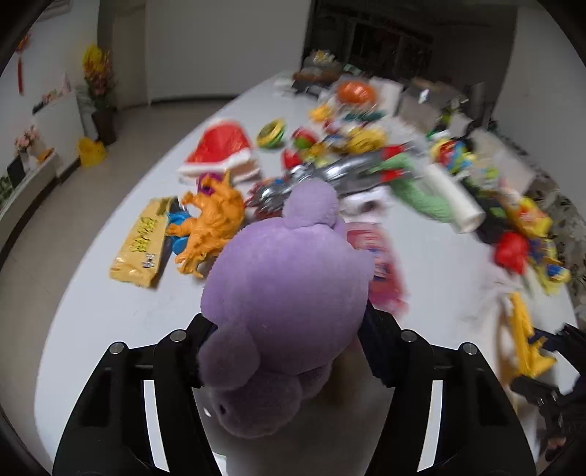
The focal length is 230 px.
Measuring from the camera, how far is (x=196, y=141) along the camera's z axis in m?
0.292

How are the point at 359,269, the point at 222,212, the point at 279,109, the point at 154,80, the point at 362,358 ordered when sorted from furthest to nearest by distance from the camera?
the point at 154,80 → the point at 279,109 → the point at 222,212 → the point at 362,358 → the point at 359,269

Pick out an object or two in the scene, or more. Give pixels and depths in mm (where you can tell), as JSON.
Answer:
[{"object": "orange dinosaur", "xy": [209, 223], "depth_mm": 142}, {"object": "white table", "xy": [110, 330]}, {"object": "yellow snack bag", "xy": [141, 241], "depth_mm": 154}, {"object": "purple plush toy", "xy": [289, 304], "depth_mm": 75}]

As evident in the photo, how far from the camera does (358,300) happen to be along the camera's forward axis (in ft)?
0.282

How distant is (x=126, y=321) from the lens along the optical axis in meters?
0.120

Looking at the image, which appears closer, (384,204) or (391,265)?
(391,265)

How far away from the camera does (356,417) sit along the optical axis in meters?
0.102

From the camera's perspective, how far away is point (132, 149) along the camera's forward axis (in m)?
1.667

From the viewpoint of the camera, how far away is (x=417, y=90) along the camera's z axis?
1.438 feet

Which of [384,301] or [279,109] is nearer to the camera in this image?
[384,301]

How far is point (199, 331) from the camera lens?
0.253 feet

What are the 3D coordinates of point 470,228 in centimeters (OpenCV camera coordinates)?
(23.0, -1.2, 23.0)

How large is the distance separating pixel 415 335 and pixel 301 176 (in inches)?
5.64

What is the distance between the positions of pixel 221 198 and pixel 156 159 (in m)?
1.887

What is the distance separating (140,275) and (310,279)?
0.135 meters

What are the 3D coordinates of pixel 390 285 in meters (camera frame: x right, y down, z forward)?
(0.065, 0.032, 0.140)

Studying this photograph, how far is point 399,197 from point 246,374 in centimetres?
25.0

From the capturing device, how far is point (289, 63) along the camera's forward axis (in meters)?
2.266
